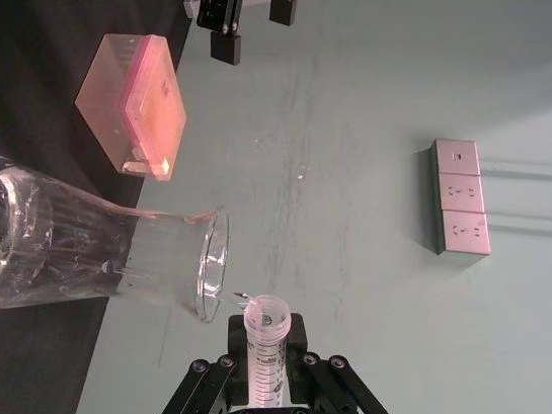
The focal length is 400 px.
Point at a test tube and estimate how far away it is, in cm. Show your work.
Position in the image: (267, 320)
Edge pixels: (247, 351), (285, 351)
Span in pixels = 285 - 247 = 38 px
Physical span ≈ 1.4 cm
Distance = focal length · physical span / span in pixels = 400 · 1.4 / 38 = 14.7 cm
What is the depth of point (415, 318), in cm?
71.3
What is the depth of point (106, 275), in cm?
14.4
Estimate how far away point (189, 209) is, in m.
0.821
